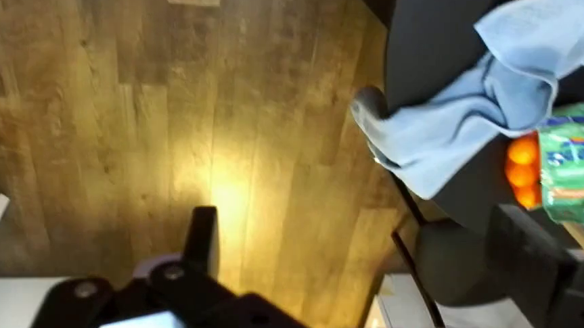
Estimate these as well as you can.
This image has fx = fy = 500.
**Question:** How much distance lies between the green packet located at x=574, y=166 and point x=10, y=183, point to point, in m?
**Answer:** About 1.37 meters, straight-line.

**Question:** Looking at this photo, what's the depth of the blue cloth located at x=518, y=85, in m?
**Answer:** Estimated at 0.55 meters.

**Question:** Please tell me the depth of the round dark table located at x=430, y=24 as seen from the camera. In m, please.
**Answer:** Around 0.53 meters.

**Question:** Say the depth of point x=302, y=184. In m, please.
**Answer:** It's 1.52 meters away.

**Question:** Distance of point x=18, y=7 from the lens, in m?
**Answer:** About 1.12 meters from the camera.

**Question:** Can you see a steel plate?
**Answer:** No.

